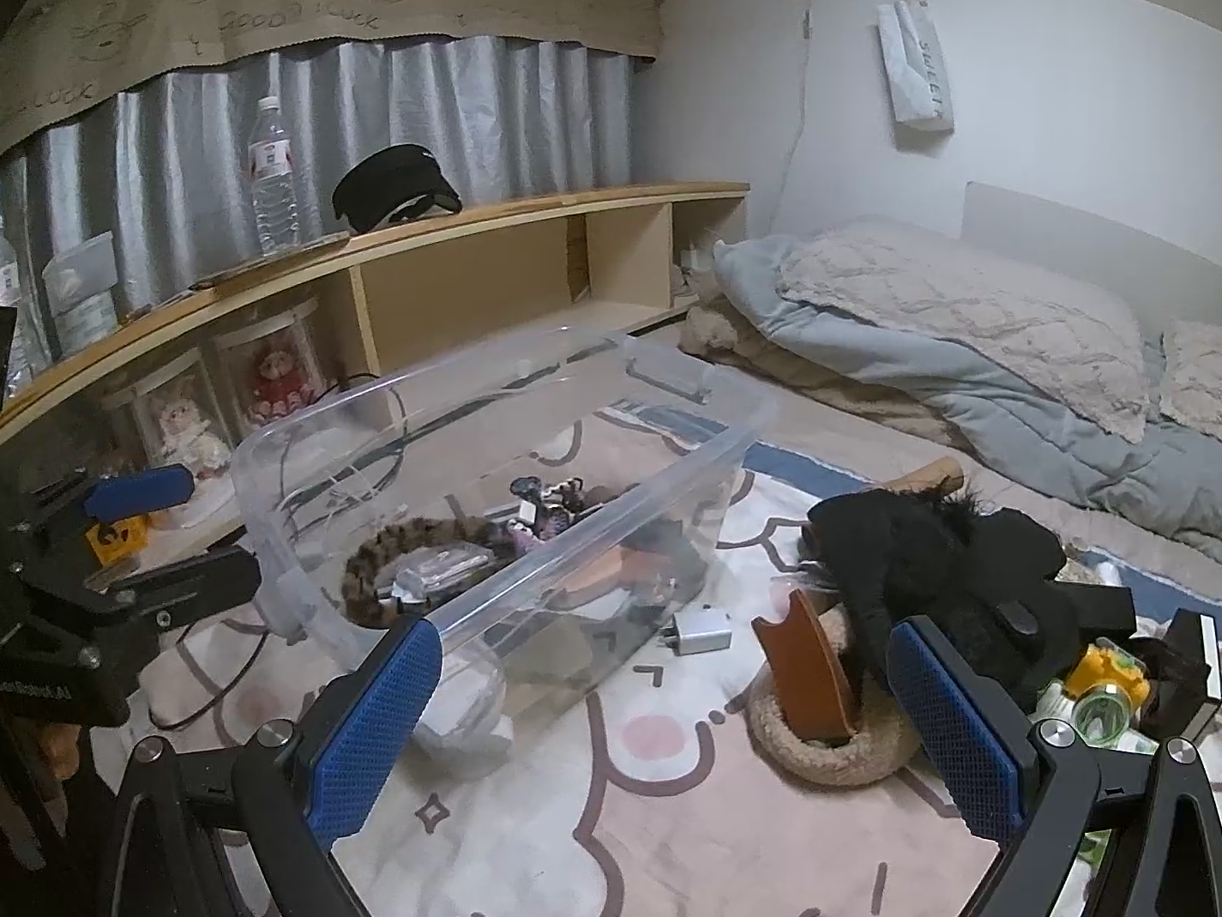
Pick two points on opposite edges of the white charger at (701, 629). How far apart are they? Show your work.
Actual span ≈ 5.2 cm
Edge pixels: (671, 633), (731, 626)
Span in pixels = √((731 - 671)² + (633 - 626)²) = 60 px
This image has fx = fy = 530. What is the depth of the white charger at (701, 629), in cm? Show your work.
Distance = focal length · actual span / span in pixels = 530 · 5.2 / 60 = 45.9 cm
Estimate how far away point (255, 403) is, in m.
0.607
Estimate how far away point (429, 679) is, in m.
0.102
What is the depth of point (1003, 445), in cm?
67.3
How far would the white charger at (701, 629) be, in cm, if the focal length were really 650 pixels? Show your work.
Distance = focal length · actual span / span in pixels = 650 · 5.2 / 60 = 56.3 cm
